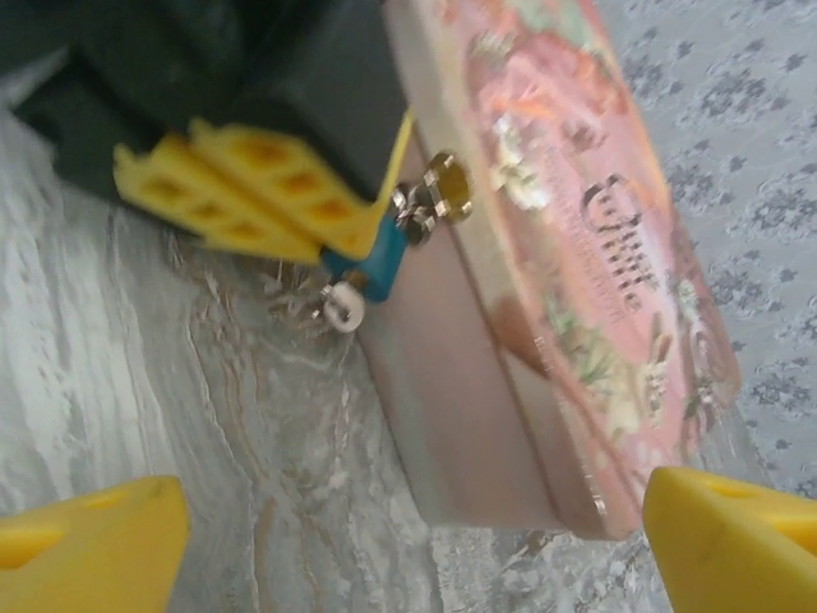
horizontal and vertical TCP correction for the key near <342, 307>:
Left 0.8 inches; up 0.5 inches
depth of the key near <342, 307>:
5.5 inches
